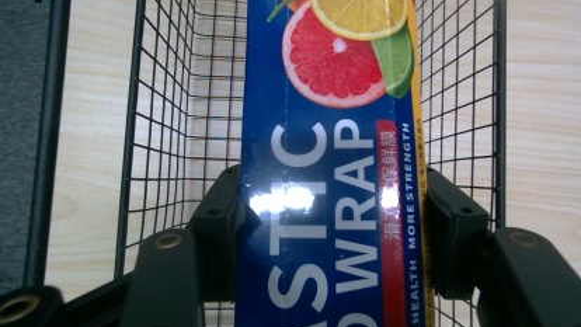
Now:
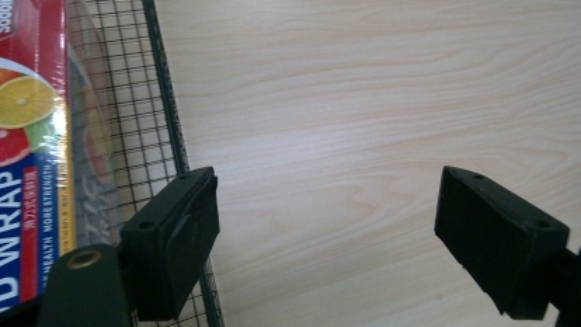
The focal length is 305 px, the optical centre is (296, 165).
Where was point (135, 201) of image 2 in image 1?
hidden
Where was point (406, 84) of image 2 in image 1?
out of view
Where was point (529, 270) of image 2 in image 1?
on the gripper
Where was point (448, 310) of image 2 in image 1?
out of view
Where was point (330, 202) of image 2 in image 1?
[549, 228]
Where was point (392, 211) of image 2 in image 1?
out of view
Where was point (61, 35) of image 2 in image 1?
out of view
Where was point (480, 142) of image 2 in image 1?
out of view
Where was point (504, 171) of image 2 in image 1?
out of view
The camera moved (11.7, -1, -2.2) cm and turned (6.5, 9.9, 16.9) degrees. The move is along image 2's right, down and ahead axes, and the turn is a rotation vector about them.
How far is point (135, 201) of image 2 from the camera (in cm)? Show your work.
Match in image 1: hidden, so can't triangulate
Depth by eye ≈ 21.9 cm
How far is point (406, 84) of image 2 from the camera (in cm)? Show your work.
Match in image 1: out of view, so can't triangulate
Depth by eye ≈ 29.7 cm
